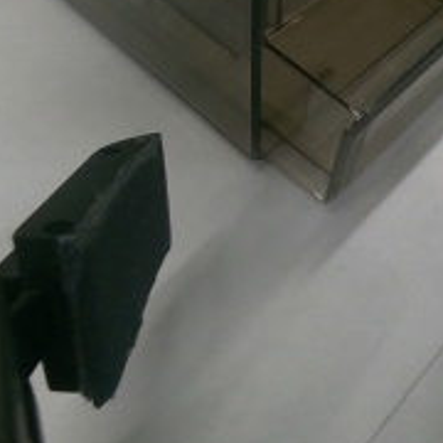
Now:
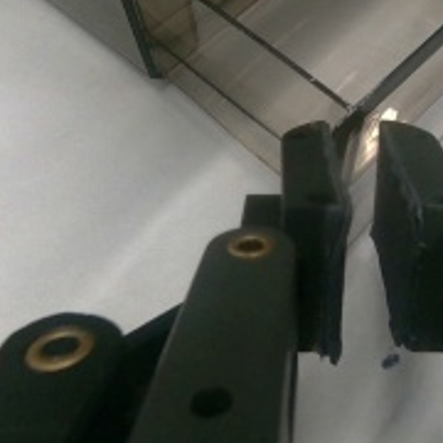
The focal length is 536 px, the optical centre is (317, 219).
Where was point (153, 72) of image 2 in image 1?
[256, 154]
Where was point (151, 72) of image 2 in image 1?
[254, 154]
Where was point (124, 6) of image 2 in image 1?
[251, 101]
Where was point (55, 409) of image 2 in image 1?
on the gripper
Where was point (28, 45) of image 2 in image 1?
[125, 113]
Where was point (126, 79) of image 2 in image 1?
[225, 157]
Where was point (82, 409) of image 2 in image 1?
on the gripper
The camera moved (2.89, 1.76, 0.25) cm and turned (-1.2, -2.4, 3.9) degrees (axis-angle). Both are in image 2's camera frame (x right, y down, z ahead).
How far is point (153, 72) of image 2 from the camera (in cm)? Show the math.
Same point in image 1: (256, 154)
Lens distortion: small
Corrected for the turn = (256, 154) rotated by (1.2, 2.4, -3.9) degrees = (274, 146)
Parallax in x = 274 - 153 = 121 px
Pixels from centre = 274 - 317 = -43 px
Depth = (focal length * move right - pixels from centre * move ahead) / parallax = (536 * 2.89 - (-43) * 0.25) / 121 = (1549.04 - (-10.75)) / 121 = 1559.79 / 121 = 12.9 cm
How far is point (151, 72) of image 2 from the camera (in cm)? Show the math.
Same point in image 1: (254, 154)
Lens distortion: small
Corrected for the turn = (254, 154) rotated by (1.2, 2.4, -3.9) degrees = (272, 147)
Parallax in x = 272 - 151 = 121 px
Pixels from centre = 272 - 317 = -45 px
Depth = (focal length * move right - pixels from centre * move ahead) / parallax = (536 * 2.89 - (-45) * 0.25) / 121 = (1549.04 - (-11.25)) / 121 = 1560.29 / 121 = 12.9 cm
